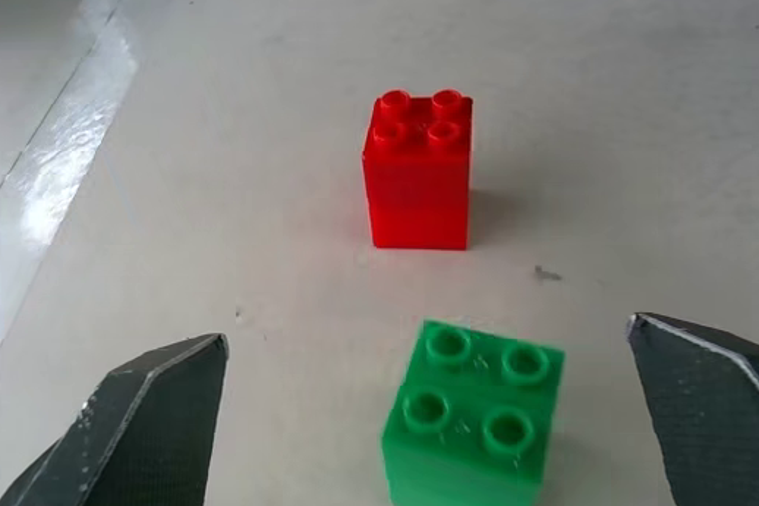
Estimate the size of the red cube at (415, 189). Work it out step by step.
Real span: about 4.6 cm
Opposite edges: (414, 249), (418, 98)
Apparent span = sqrt((418 - 414)^2 + (249 - 98)^2) = 151 px
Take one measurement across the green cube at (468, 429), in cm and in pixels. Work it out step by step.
Real span: about 3.1 cm
Opposite edges: (392, 411), (547, 449)
Apparent span = sqrt((547 - 392)^2 + (449 - 411)^2) = 160 px
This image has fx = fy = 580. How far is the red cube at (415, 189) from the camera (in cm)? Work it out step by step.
Depth = focal length * real span / apparent span = 580 * 4.6 / 151 = 17.7 cm
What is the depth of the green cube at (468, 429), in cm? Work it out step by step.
Depth = focal length * real span / apparent span = 580 * 3.1 / 160 = 11.2 cm
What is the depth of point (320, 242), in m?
0.197
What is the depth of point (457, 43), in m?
0.242
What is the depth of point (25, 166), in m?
0.236
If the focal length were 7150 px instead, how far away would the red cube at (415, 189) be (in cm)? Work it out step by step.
Depth = focal length * real span / apparent span = 7150 * 4.6 / 151 = 217.8 cm
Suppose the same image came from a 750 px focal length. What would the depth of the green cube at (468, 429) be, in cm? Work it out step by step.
Depth = focal length * real span / apparent span = 750 * 3.1 / 160 = 14.5 cm
